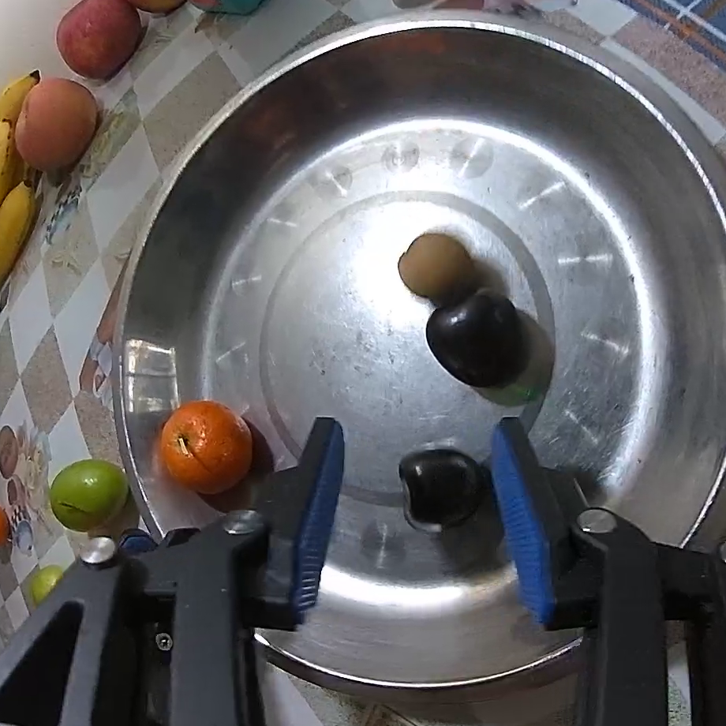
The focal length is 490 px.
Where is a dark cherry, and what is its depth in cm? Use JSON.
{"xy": [440, 489], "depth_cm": 13.2}
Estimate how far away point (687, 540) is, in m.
0.093
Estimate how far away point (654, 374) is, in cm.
13.0
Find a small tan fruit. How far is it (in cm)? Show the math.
Location: (435, 264)
Edge pixels: (407, 289), (468, 250)
Size in the image = √((468 - 407)² + (289 - 250)²) = 72 px
Actual size ≈ 2.3 cm
Depth = focal length · actual size / size in the image = 490 · 2.3 / 72 = 15.7 cm
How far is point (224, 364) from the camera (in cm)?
19.2
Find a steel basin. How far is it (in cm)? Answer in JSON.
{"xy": [724, 271], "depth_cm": 10.7}
